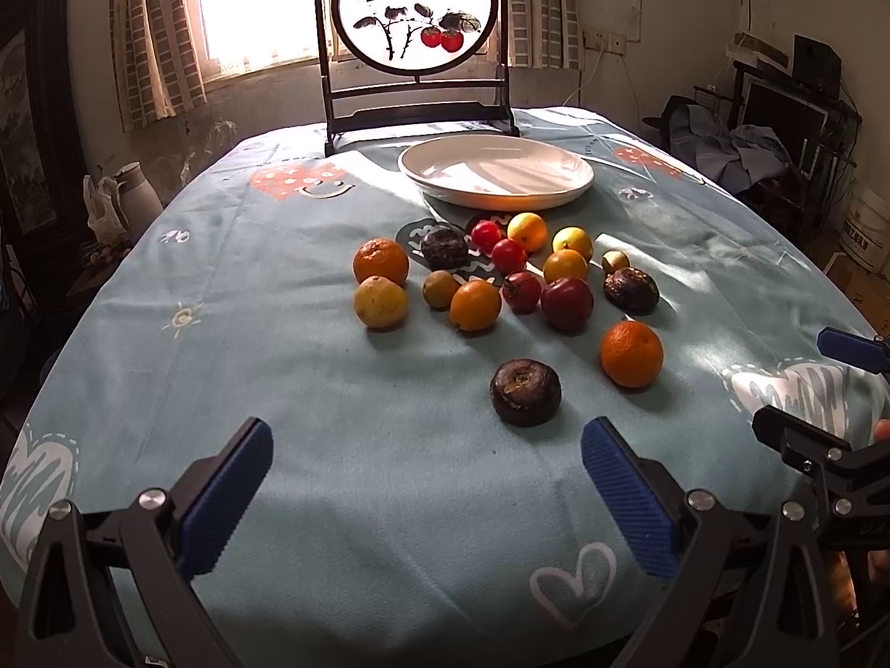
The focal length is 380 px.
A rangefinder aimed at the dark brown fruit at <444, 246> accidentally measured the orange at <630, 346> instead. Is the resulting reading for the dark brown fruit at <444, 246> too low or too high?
too low
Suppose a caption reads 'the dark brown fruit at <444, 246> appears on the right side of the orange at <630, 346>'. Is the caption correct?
no
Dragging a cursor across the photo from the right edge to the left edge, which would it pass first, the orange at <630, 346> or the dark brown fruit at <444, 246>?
the orange
